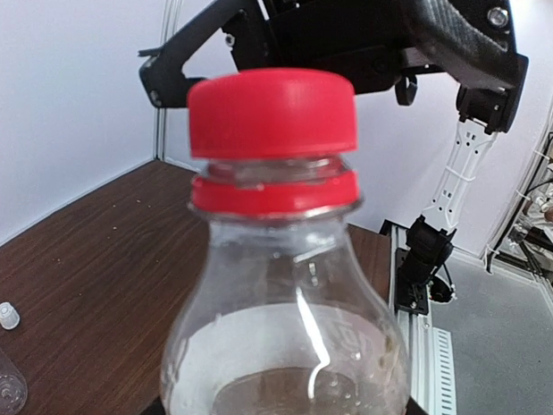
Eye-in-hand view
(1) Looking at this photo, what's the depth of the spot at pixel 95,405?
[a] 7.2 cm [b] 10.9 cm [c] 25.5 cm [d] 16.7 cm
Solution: c
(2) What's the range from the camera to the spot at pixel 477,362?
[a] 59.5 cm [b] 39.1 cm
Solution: b
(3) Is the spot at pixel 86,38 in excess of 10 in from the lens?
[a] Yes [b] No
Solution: a
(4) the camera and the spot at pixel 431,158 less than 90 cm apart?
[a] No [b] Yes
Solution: b
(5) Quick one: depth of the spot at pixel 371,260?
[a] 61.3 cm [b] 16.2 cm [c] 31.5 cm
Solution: a
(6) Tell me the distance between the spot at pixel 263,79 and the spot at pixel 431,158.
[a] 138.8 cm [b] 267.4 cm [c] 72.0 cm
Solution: c
